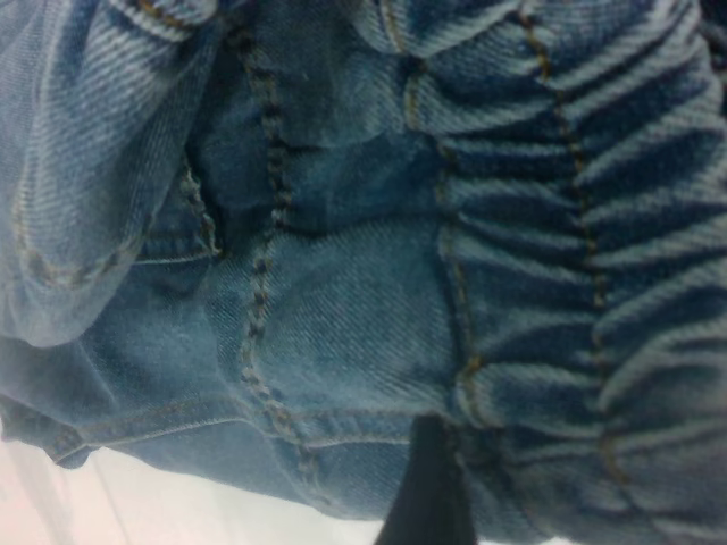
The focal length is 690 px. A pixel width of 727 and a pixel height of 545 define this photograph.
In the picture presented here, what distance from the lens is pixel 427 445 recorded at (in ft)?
0.358

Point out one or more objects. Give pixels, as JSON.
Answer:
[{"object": "ruched waistband", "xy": [567, 284]}]

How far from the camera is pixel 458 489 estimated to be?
9.5 centimetres
